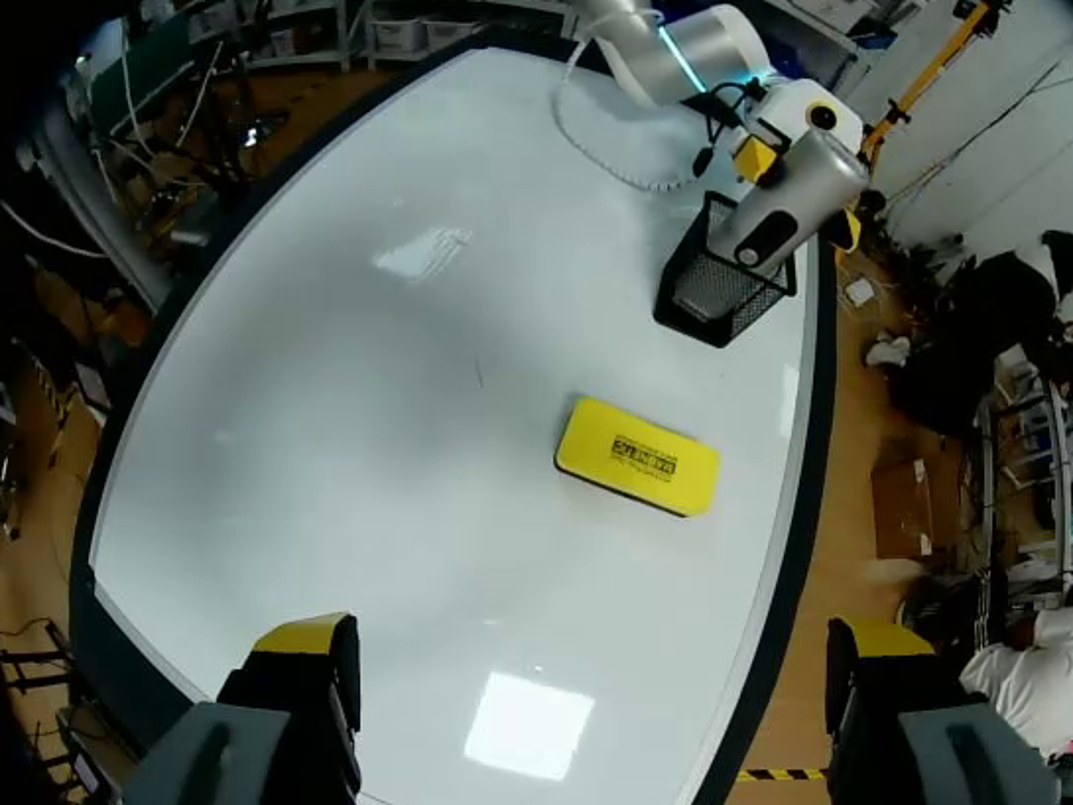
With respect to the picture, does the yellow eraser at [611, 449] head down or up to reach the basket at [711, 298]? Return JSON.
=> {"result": "up"}
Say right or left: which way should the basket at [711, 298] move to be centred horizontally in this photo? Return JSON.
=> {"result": "left"}
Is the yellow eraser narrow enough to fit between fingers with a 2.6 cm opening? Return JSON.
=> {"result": false}
